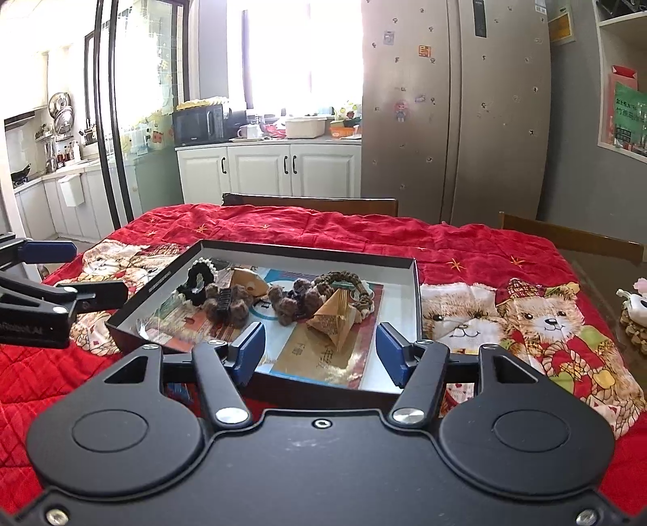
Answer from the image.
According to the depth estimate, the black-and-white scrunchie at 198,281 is three hundred seventy-seven millimetres from the camera.
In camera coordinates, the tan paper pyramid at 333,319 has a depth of two hundred seventy-eight millimetres.
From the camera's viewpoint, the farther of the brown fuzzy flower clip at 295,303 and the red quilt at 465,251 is the red quilt.
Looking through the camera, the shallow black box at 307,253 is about four hundred seven millimetres away.
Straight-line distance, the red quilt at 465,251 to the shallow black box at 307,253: two hundred sixty-seven millimetres.
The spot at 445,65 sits one thousand thirty millimetres from the camera.
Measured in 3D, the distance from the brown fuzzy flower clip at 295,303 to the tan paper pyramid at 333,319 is fifty-four millimetres.
